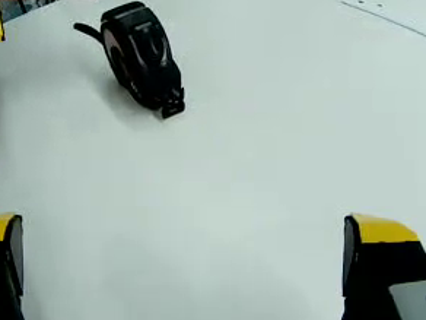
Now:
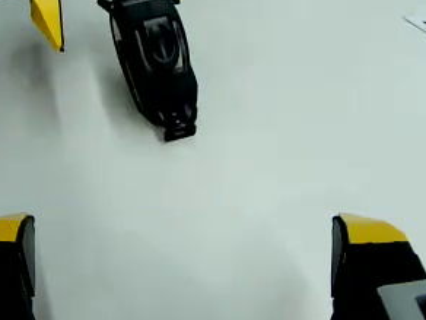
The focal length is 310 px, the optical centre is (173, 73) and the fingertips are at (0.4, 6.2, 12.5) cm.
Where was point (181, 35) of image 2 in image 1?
[163, 35]
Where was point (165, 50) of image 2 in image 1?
[154, 46]
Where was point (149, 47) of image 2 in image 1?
[142, 46]
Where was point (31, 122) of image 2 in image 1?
[39, 128]
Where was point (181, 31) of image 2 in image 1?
[162, 31]
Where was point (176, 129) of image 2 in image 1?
[170, 107]
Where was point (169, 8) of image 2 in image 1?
[150, 15]
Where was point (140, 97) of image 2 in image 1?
[137, 87]
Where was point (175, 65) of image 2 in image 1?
[161, 58]
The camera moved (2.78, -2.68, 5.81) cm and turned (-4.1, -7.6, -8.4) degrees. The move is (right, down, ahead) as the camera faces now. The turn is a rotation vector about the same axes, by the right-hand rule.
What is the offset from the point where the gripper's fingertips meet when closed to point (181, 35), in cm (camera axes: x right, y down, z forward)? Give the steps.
Same point in image 1: (163, 35)
Lens distortion: small
Corrected for the turn = (163, 35) rotated by (4.1, 7.6, 8.4) degrees = (212, 14)
Disparity in x = 212 - 181 = 31 px
Pixels from centre = 212 - 173 = 39 px
Depth = (focal length * move right - pixels from centre * move ahead) / disparity = (310 * 2.78 - 39 * 5.81) / 31 = (861.8 - 226.59) / 31 = 635.21 / 31 = 20.5 cm
Right of the camera = (x - centre x) * depth / focal length = (181 - 173) * 20.5 / 310 = 0.5 cm
Down from the camera = (y - centre y) * depth / focal length = (35 - 73) * 20.5 / 310 = -2.5 cm
From the fingertips = (right, down, depth) - fingertips = (0.5, -2.5, 20.5) - (0.4, 6.2, 12.5) = (0.1, -8.7, 8.0) cm
Between the fingers? no
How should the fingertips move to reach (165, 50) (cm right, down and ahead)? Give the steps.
Same point in image 1: (154, 46)
Lens distortion: small
Corrected for the turn = (154, 46) rotated by (4.1, 7.6, 8.4) degrees = (201, 24)
Disparity in x = 201 - 165 = 36 px
Pixels from centre = 201 - 173 = 28 px
Depth = (focal length * move right - pixels from centre * move ahead) / disparity = (310 * 2.78 - 28 * 5.81) / 36 = (861.8 - 162.68) / 36 = 699.12 / 36 = 19.4 cm
Right of the camera = (x - centre x) * depth / focal length = (165 - 173) * 19.4 / 310 = -0.5 cm
Down from the camera = (y - centre y) * depth / focal length = (50 - 73) * 19.4 / 310 = -1.4 cm
From the fingertips = (right, down, depth) - fingertips = (-0.5, -1.4, 19.4) - (0.4, 6.2, 12.5) = (-0.9, -7.6, 6.9) cm
Between the fingers? no
